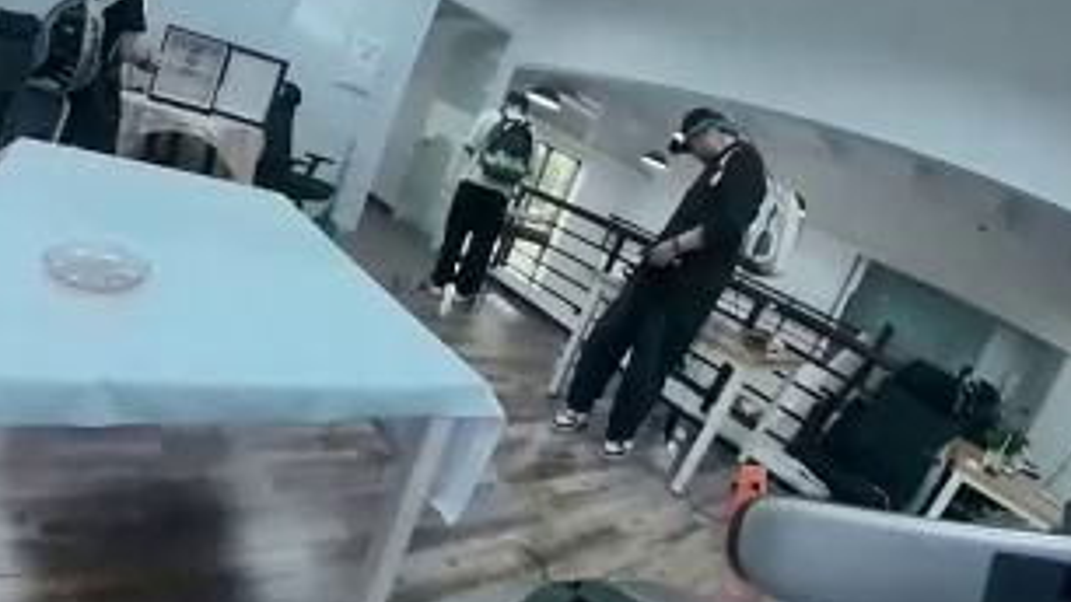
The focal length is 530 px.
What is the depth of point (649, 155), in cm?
493.5
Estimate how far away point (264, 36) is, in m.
3.521
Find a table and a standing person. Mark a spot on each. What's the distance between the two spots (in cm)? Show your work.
Table: at (204, 323), depth: about 66.4 cm
Standing person: at (677, 271), depth: about 235.6 cm
Offset across the image: about 106.6 cm
Depth offset = 235.6 - 66.4 = 169.2 cm
Total distance = sqrt(offset across the image^2 + depth offset^2) = sqrt(106.6^2 + 169.2^2) = 200.0 cm
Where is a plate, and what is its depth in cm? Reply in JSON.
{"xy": [92, 267], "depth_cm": 62.1}
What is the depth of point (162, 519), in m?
1.169
